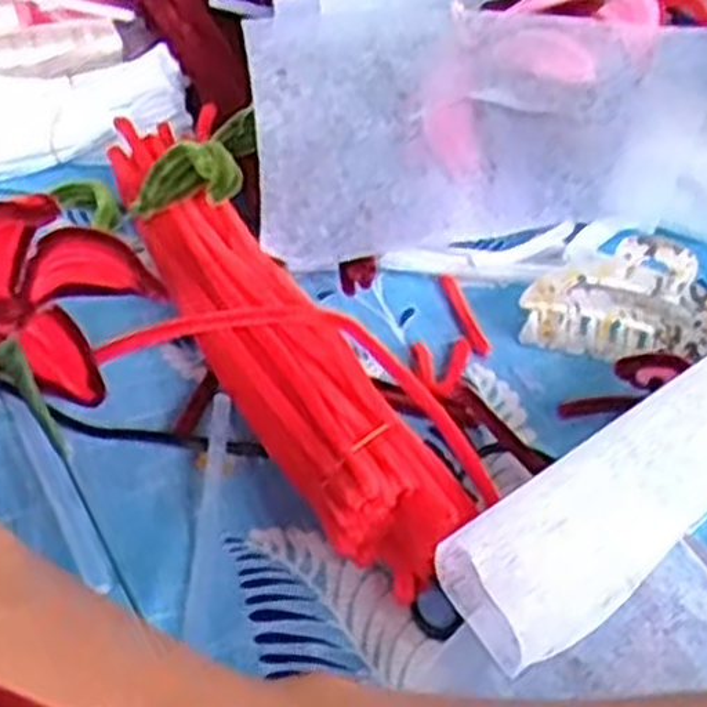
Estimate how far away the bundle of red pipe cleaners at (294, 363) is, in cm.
48.5
